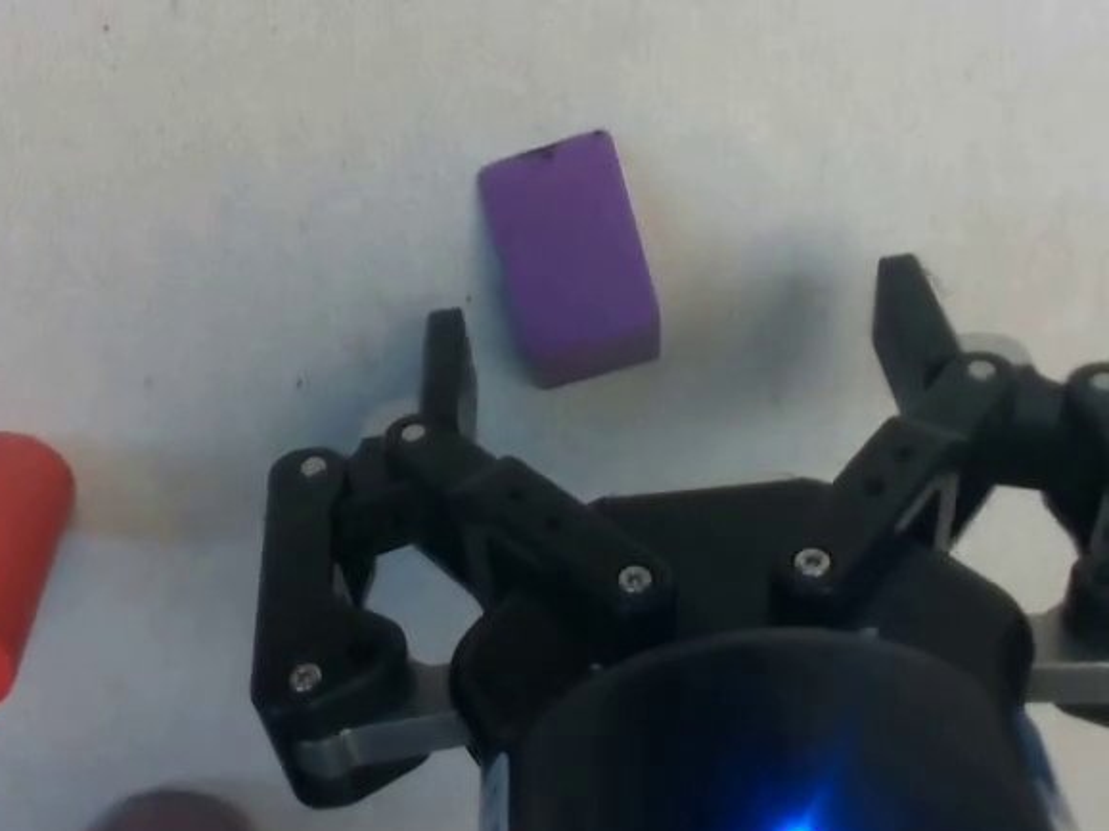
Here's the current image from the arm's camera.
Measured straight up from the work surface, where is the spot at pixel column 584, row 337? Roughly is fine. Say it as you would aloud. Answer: Three centimetres
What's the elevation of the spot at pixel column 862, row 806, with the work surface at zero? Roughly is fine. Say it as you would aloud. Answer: Eighteen centimetres
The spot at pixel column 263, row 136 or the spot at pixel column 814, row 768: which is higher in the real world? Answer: The spot at pixel column 814, row 768
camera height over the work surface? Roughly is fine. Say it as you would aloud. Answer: Twenty-four centimetres
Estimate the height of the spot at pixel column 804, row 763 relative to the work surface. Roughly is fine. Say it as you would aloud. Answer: Seventeen centimetres
